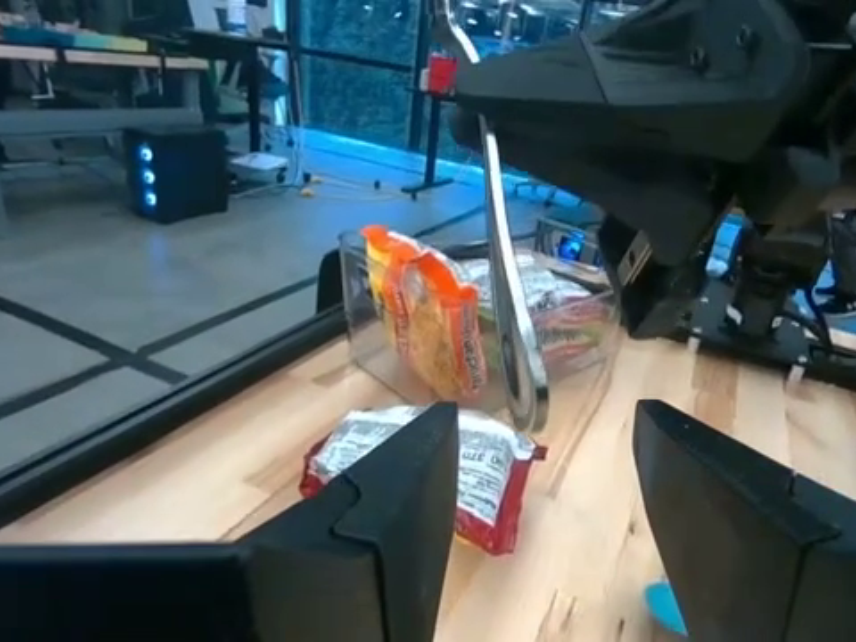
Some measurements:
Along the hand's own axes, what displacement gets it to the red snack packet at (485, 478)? left: 20 millimeters / down: 124 millimeters / forward: 162 millimeters
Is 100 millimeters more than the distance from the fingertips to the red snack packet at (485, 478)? no
